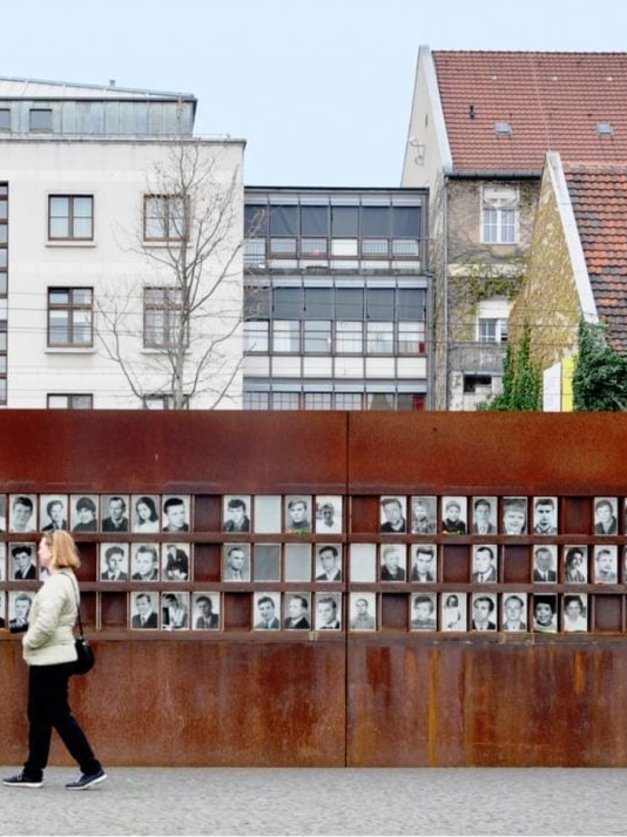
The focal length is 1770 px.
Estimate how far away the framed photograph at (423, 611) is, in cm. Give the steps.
Opposite edges: (423, 592), (423, 630)
Physical span ≈ 27.5 cm
Apparent span = 630 - 592 = 38 px
Depth = focal length × physical span / apparent span = 1770 × 27.5 / 38 = 1280.9 cm
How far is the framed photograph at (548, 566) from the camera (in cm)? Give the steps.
Opposite edges: (546, 544), (546, 584)
Physical span ≈ 28.6 cm
Apparent span = 584 - 544 = 40 px
Depth = focal length × physical span / apparent span = 1770 × 28.6 / 40 = 1265.5 cm
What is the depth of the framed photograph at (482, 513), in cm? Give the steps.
Opposite edges: (484, 496), (484, 535)
Physical span ≈ 27.6 cm
Apparent span = 535 - 496 = 39 px
Depth = focal length × physical span / apparent span = 1770 × 27.6 / 39 = 1252.6 cm
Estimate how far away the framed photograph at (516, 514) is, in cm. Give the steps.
Opposite edges: (515, 496), (515, 535)
Physical span ≈ 28.0 cm
Apparent span = 535 - 496 = 39 px
Depth = focal length × physical span / apparent span = 1770 × 28.0 / 39 = 1270.8 cm
